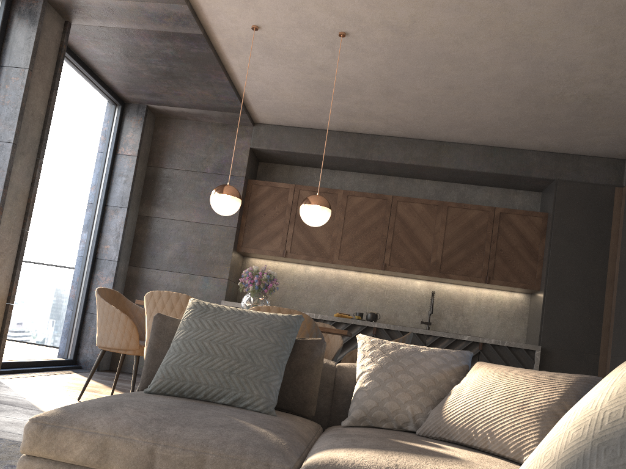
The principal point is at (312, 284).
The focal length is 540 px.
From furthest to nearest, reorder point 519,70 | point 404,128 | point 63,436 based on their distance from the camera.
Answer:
point 404,128 → point 519,70 → point 63,436

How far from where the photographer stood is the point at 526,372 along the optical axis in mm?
2002

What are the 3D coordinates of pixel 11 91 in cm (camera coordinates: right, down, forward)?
(-231, -147, 413)

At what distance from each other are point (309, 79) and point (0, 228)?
2918 millimetres

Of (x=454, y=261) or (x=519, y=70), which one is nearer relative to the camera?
(x=519, y=70)

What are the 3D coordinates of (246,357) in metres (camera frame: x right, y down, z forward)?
(-0.26, 0.29, 2.11)

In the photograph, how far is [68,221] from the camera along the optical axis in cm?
541

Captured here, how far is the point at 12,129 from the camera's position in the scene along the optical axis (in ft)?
13.4

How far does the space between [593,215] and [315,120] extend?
3.13m

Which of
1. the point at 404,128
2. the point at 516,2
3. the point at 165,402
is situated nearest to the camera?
the point at 165,402

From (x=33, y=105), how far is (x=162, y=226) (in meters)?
2.15

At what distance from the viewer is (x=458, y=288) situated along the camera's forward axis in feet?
20.5

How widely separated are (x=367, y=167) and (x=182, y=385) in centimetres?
474

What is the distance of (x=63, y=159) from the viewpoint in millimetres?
5191

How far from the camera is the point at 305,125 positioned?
6.12 meters

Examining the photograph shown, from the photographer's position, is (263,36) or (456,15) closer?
(456,15)

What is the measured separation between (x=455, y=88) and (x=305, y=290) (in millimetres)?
2812

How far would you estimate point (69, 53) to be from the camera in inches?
197

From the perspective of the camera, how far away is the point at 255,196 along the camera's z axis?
248 inches

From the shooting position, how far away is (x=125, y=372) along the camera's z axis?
6081mm

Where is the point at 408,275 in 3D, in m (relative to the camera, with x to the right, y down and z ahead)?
(1.08, -0.10, 6.10)

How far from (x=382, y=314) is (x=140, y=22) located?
12.6 ft

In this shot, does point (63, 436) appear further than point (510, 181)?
No
